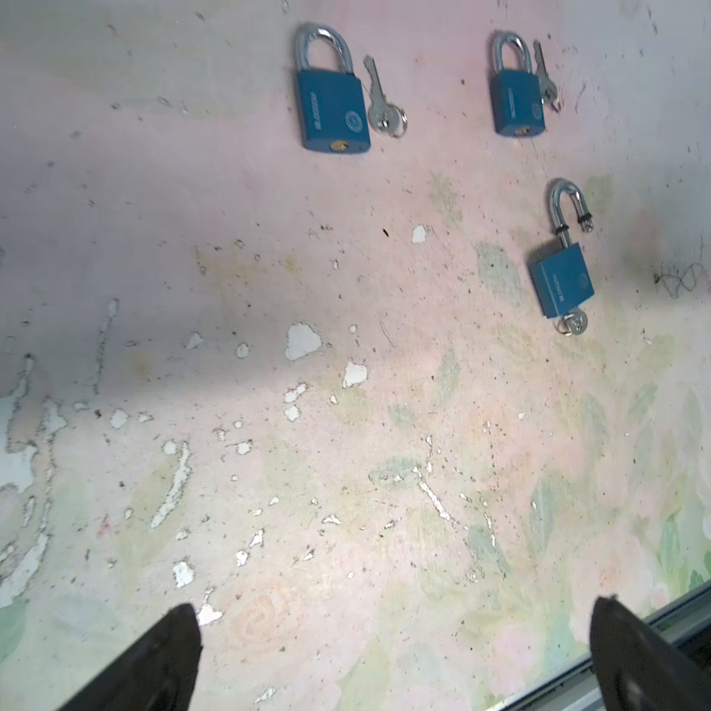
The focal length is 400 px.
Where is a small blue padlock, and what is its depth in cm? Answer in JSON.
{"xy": [331, 97], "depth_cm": 21.8}
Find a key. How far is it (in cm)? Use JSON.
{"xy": [548, 87], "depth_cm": 29.7}
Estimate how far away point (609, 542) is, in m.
0.325
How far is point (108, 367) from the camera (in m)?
0.188
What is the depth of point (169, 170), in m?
0.198
